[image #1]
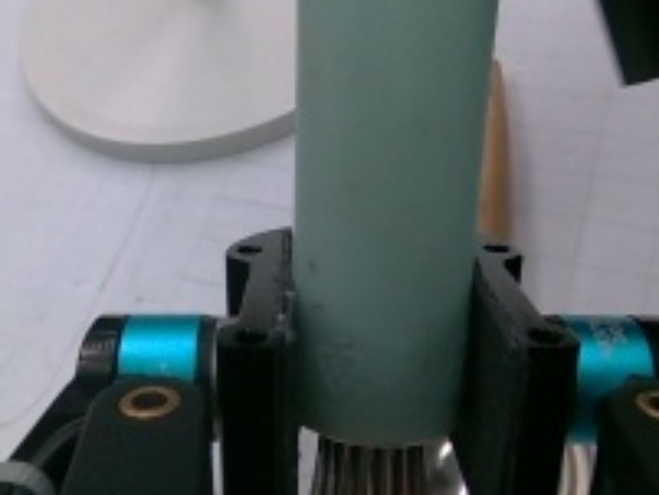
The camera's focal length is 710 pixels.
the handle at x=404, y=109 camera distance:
79 mm
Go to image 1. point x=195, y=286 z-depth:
279 mm
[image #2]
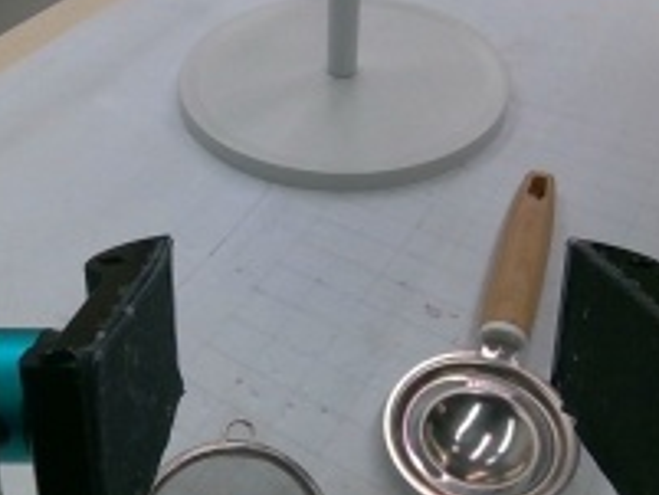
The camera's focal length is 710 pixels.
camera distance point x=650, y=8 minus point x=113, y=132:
114 mm
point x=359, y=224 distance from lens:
375 mm
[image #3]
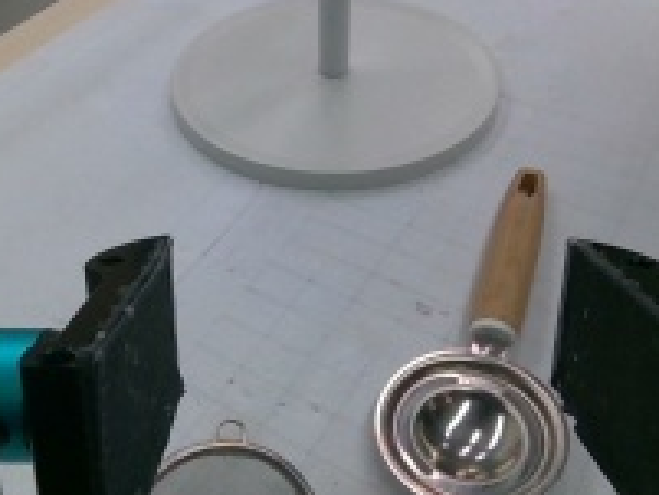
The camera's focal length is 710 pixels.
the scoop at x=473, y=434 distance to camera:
278 mm
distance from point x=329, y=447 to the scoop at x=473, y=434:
57 mm
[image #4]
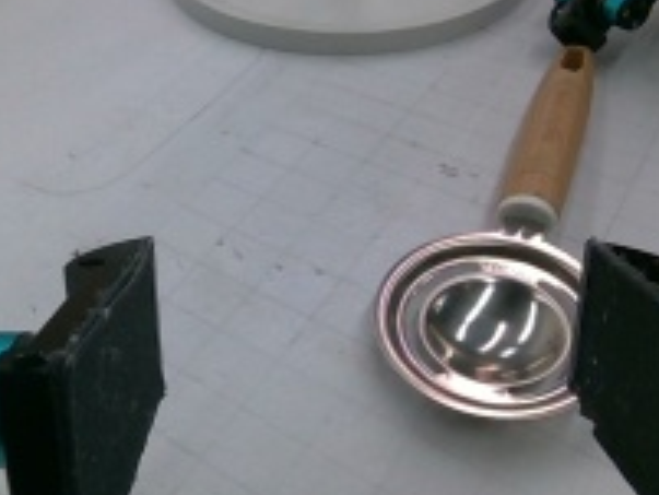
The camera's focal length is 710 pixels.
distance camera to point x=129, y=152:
296 mm
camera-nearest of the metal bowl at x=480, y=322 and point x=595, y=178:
The metal bowl at x=480, y=322
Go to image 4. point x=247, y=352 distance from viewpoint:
227 mm
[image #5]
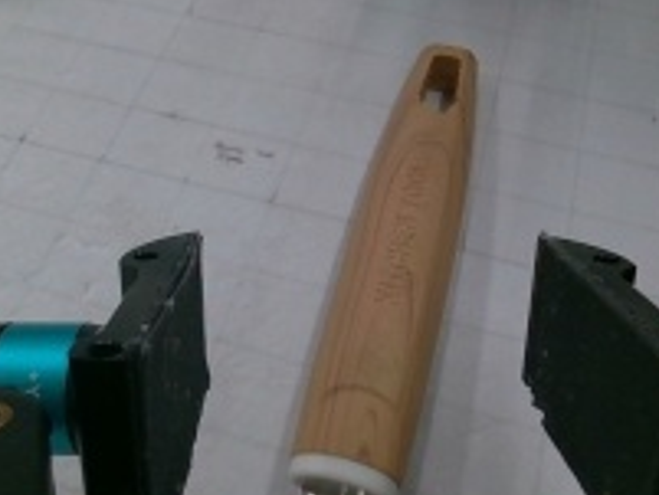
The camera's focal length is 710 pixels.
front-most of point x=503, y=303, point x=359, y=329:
Point x=359, y=329
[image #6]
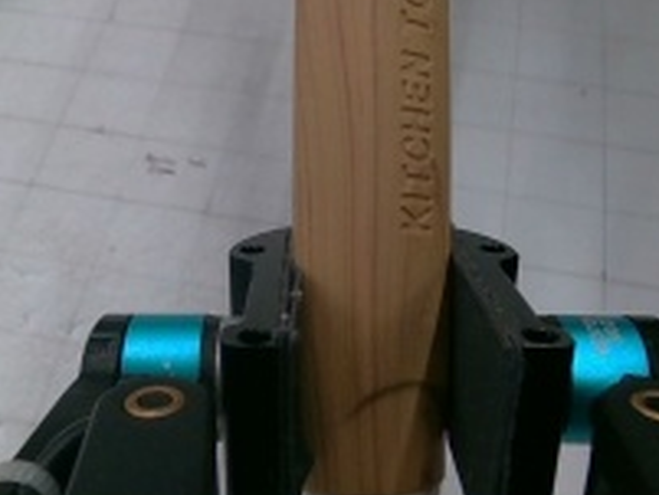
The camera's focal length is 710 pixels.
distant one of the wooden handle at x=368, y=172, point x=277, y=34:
Point x=277, y=34
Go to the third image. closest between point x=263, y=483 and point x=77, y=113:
Point x=263, y=483
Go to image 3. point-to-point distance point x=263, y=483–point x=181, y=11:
391 mm
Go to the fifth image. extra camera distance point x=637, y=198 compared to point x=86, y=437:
111 mm
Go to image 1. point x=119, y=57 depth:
340 mm
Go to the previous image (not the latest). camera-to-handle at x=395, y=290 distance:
145 mm
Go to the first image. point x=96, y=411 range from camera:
69 mm
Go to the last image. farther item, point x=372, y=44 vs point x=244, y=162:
Point x=244, y=162
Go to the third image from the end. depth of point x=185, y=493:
195 mm
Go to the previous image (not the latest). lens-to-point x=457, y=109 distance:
178 mm
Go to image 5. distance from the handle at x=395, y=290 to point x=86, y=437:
83 mm
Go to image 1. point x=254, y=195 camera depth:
297 mm
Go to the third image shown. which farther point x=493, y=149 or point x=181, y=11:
Point x=181, y=11
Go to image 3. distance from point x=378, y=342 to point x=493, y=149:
159 mm
